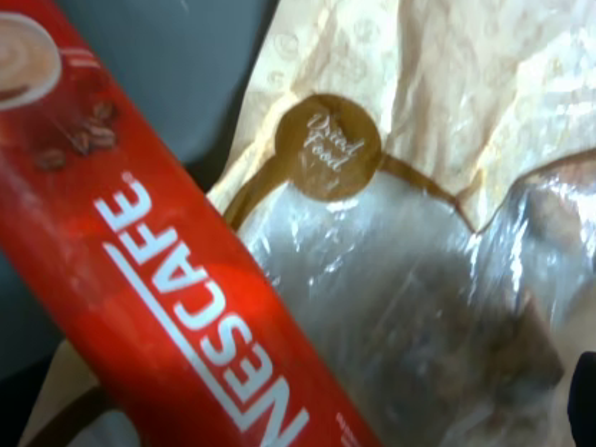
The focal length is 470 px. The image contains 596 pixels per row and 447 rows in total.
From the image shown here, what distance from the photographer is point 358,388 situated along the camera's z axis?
0.108 metres

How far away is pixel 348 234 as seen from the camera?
108mm

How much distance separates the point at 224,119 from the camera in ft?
0.345

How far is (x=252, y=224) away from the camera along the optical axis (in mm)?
102

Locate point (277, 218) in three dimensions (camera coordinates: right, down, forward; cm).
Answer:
(-0.4, -0.1, 10.4)

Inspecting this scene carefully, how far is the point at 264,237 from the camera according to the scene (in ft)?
0.337

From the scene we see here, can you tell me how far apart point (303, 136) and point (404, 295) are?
0.145ft

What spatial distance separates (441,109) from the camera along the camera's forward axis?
109 millimetres

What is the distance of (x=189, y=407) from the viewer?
7.2 cm

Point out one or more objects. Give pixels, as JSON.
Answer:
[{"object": "red Nescafe stick", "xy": [132, 241]}, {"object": "clear-and-tan food bag", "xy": [476, 169]}]

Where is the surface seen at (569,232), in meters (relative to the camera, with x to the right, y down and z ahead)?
(0.071, 0.002, 0.118)

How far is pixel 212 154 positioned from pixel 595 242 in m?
0.101

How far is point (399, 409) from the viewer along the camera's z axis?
10.9 centimetres

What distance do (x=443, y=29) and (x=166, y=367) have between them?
9.7cm

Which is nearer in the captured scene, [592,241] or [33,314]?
[33,314]
